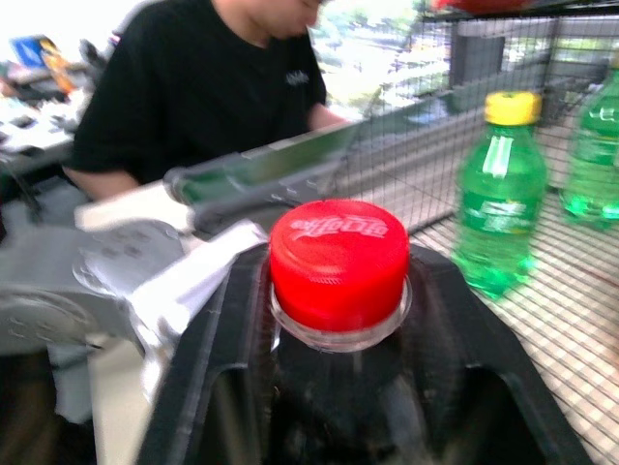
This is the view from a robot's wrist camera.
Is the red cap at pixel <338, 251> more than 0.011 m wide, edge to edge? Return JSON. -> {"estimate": true}
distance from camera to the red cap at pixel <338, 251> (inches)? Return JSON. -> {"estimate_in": 2.7}
